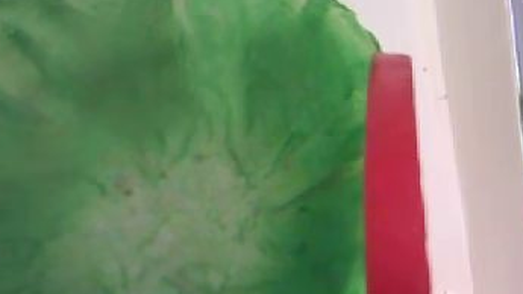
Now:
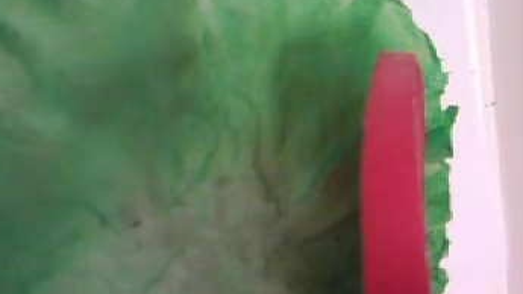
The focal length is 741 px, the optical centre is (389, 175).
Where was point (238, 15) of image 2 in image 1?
[207, 20]
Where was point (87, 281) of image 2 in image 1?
[90, 241]
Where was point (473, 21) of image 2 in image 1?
[420, 26]
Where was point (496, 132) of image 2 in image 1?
[448, 122]
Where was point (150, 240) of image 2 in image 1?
[142, 207]
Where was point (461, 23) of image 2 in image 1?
[409, 27]
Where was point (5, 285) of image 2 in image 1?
[23, 243]
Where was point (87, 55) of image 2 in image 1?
[84, 54]
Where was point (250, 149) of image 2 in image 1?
[223, 131]
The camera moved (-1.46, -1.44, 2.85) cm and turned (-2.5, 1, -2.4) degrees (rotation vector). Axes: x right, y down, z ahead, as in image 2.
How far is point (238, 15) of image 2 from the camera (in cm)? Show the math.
In image 1: (207, 20)
Lens distortion: small
Without the rotation = (207, 20) rotated by (2.5, -1, 2.4) degrees = (199, -23)
Shift in x = 199 - 238 = -39 px
Pixels from centre = 199 - 389 = -190 px
Depth = (focal length * move right - pixels from centre * move ahead) / shift = (741 * (-1.46) - (-190) * 2.85) / (-39) = (-1081.86 - (-541.5)) / (-39) = -540.36 / (-39) = 13.9 cm
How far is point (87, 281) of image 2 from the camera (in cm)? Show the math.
In image 1: (90, 241)
Lens distortion: small
Without the rotation = (90, 241) rotated by (2.5, -1, 2.4) degrees = (74, 196)
Shift in y = 196 - 281 = -85 px
Pixels from centre = 196 - 175 = 21 px
Depth = (focal length * move down - pixels from centre * move ahead) / shift = (741 * (-1.44) - 21 * 2.85) / (-85) = (-1067.04 - 59.85) / (-85) = -1126.89 / (-85) = 13.3 cm
